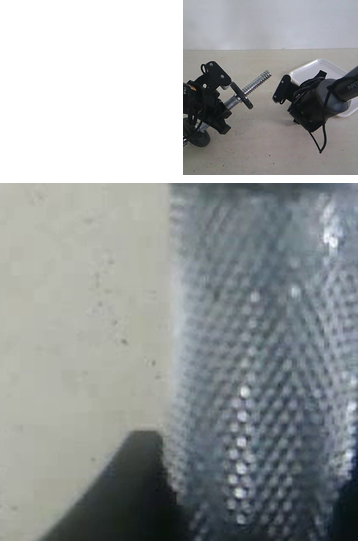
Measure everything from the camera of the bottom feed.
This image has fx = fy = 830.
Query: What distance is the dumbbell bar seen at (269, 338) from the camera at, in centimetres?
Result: It's about 9.7 centimetres away.
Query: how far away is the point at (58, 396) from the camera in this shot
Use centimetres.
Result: About 20.5 centimetres from the camera.
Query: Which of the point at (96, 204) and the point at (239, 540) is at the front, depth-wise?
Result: The nearer one is the point at (239, 540).
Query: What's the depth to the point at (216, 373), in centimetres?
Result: I'd say 10.0 centimetres.
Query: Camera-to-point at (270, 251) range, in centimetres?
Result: 9.4 centimetres from the camera.
